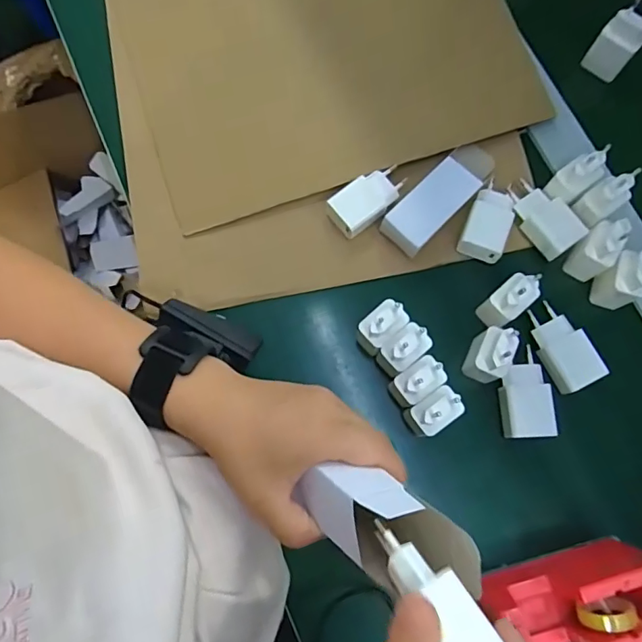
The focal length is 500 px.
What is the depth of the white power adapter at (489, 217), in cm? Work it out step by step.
Edge pixels: (492, 180), (463, 255)
Actual span ~ 7.6 cm
Span in the image = sqrt((492 - 463)**2 + (255 - 180)**2) = 80 px
Distance from the camera = focal length * actual span / span in the image = 500 * 7.6 / 80 = 47.5 cm
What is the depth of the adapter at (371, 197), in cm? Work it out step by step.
Edge pixels: (329, 217), (397, 166)
Actual span ~ 8.1 cm
Span in the image = sqrt((397 - 329)**2 + (217 - 166)**2) = 85 px
Distance from the camera = focal length * actual span / span in the image = 500 * 8.1 / 85 = 47.6 cm
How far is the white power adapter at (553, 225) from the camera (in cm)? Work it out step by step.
Edge pixels: (520, 179), (574, 244)
Actual span ~ 8.1 cm
Span in the image = sqrt((574 - 520)**2 + (244 - 179)**2) = 85 px
Distance from the camera = focal length * actual span / span in the image = 500 * 8.1 / 85 = 47.6 cm
